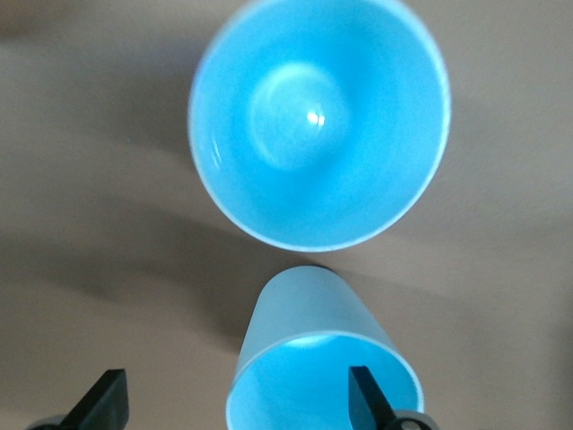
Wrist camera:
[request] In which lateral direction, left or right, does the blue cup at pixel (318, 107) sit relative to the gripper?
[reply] right
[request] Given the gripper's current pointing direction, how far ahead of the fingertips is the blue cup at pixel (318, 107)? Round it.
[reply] 3 centimetres
